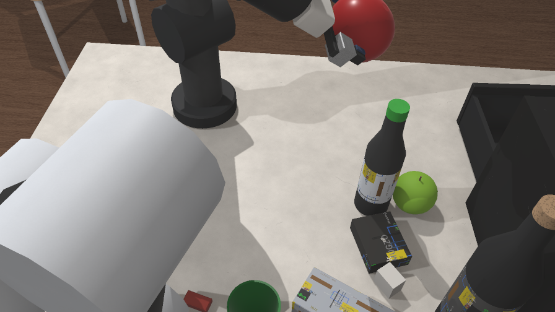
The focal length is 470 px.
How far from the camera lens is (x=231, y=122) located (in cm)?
94.4

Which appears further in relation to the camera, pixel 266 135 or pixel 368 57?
pixel 266 135

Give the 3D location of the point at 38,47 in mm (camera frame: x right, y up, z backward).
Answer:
(-1246, 562, -2426)

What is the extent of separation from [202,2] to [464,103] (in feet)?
1.709

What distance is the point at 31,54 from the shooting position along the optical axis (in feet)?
7.845

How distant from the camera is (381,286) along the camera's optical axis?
0.707 meters

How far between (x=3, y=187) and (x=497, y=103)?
32.41 inches

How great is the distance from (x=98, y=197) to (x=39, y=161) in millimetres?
126

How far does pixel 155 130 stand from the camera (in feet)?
0.880

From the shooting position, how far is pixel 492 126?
916 mm

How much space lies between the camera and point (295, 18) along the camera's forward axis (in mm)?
466

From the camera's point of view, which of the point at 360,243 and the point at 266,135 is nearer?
the point at 360,243

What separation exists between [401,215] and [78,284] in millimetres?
663

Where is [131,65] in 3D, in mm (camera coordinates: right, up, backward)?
(-333, 206, -1060)

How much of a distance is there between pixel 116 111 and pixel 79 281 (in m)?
0.104

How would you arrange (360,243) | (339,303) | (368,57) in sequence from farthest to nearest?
(360,243), (339,303), (368,57)

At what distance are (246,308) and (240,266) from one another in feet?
0.261

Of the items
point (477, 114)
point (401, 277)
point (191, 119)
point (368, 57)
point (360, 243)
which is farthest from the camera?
point (191, 119)

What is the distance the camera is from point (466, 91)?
1.017 meters

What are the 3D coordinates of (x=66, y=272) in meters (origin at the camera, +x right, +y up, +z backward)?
(-0.097, -0.054, -0.215)

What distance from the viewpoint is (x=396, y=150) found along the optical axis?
684 mm

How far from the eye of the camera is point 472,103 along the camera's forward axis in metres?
0.864
